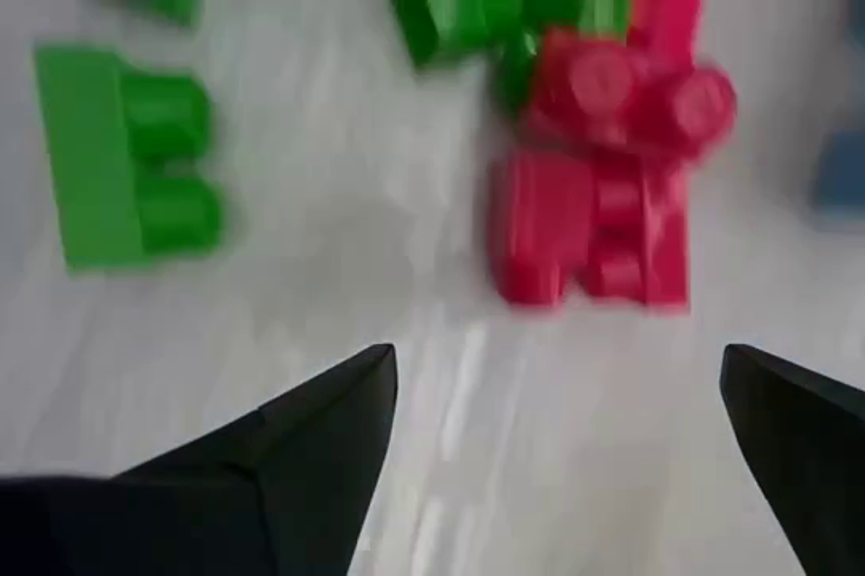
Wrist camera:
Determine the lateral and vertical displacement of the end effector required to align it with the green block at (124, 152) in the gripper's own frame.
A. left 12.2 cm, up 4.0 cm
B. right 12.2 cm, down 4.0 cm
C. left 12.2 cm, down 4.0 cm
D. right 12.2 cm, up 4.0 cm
A. left 12.2 cm, up 4.0 cm
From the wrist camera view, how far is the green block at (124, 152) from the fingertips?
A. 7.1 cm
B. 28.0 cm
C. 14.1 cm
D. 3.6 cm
C. 14.1 cm
